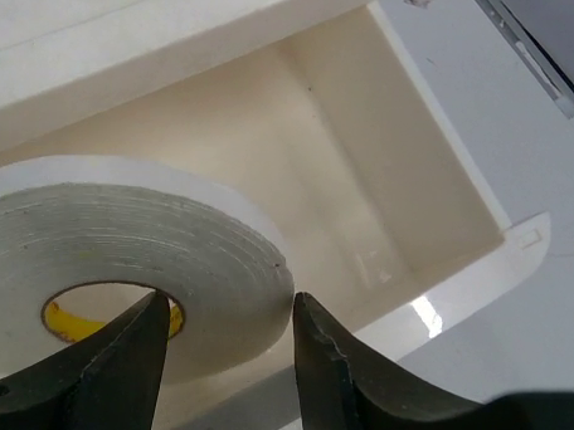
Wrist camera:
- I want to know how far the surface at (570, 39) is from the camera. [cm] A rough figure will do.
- The depth is 49 centimeters.
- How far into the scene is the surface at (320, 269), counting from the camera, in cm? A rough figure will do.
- About 22 centimeters.
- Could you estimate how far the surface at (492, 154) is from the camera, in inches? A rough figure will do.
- Somewhere near 18 inches.
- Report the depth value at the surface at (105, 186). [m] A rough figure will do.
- Looks like 0.10 meters.
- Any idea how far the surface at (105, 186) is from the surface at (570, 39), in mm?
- Around 517 millimeters.
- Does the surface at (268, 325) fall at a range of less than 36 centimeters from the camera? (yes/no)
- yes
